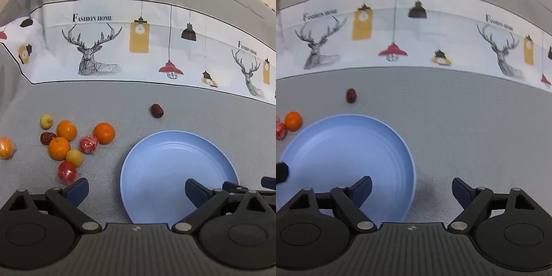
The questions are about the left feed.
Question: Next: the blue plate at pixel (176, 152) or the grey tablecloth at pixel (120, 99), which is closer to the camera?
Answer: The blue plate is nearer.

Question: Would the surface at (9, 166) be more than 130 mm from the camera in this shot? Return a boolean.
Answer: True

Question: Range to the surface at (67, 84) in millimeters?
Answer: Close to 368 mm.

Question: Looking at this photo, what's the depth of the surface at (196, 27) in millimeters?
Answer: Estimated at 425 mm.

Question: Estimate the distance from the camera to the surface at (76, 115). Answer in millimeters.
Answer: That's 306 mm.

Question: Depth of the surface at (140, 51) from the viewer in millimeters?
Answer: Approximately 442 mm.

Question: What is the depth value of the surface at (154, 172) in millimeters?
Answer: Roughly 245 mm from the viewpoint.

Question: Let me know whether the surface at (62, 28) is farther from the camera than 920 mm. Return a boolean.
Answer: False

